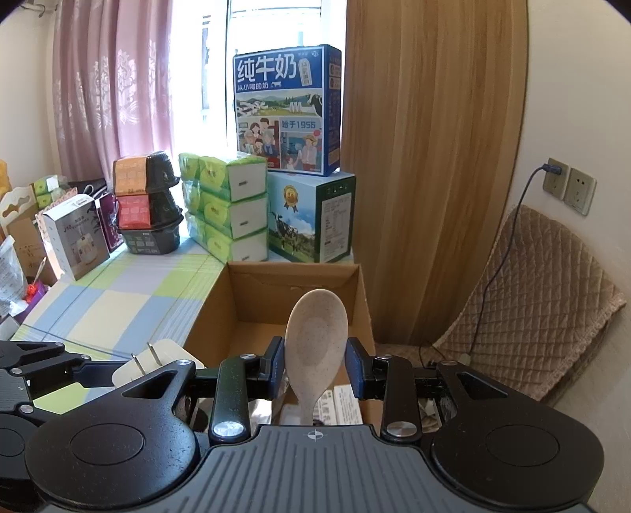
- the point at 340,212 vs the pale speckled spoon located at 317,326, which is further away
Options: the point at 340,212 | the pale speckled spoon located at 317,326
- the point at 340,212
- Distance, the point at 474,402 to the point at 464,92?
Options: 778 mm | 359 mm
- 778 mm
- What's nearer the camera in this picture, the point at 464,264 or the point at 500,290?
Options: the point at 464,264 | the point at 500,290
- the point at 500,290
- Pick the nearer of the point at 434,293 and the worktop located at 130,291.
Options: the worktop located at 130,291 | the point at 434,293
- the worktop located at 130,291
